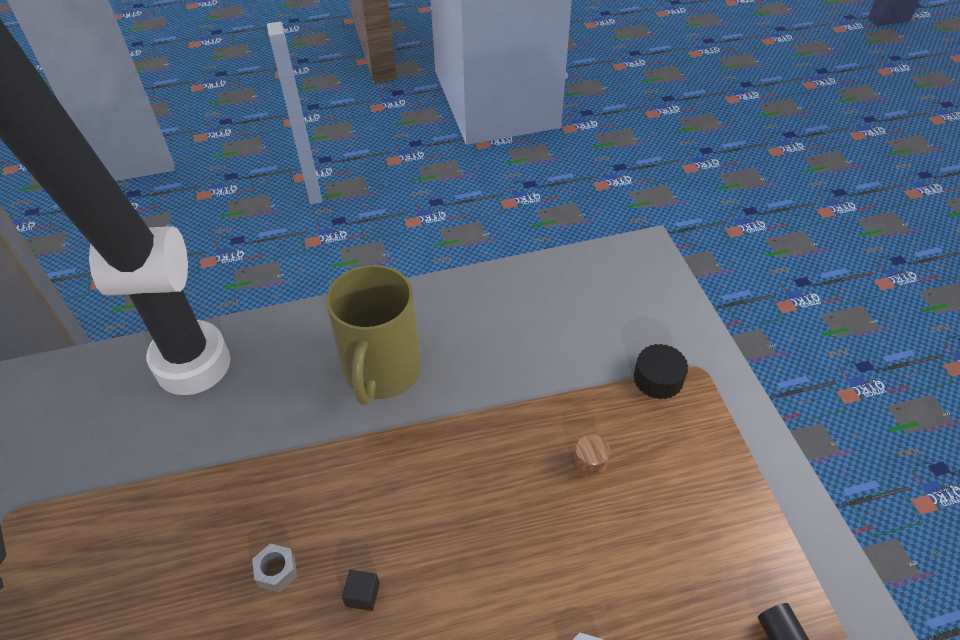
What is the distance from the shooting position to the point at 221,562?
66.0 centimetres

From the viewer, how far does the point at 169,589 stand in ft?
2.117

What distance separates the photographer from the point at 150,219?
89.72 inches

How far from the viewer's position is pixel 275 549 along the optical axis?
649 millimetres

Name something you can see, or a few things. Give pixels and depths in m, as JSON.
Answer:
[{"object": "nut", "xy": [266, 560], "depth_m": 0.651}, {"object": "mug", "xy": [378, 344], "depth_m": 0.700}]

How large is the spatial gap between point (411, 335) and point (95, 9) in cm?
177.4

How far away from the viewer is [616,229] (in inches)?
87.61

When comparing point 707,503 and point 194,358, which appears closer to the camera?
point 707,503

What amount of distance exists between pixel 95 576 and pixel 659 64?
2586 mm

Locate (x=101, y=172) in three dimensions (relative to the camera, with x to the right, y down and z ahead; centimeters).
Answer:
(-27.5, -10.7, 55.9)

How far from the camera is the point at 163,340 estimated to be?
727mm

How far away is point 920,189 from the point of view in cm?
231.8

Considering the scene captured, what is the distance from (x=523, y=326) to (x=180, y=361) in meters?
0.349

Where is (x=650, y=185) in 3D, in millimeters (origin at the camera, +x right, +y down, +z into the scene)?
(520, -410, 2346)

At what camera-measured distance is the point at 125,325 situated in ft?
6.627

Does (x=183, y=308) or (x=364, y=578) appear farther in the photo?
(x=183, y=308)

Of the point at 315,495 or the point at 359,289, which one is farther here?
the point at 359,289

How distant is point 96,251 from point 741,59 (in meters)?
2.631
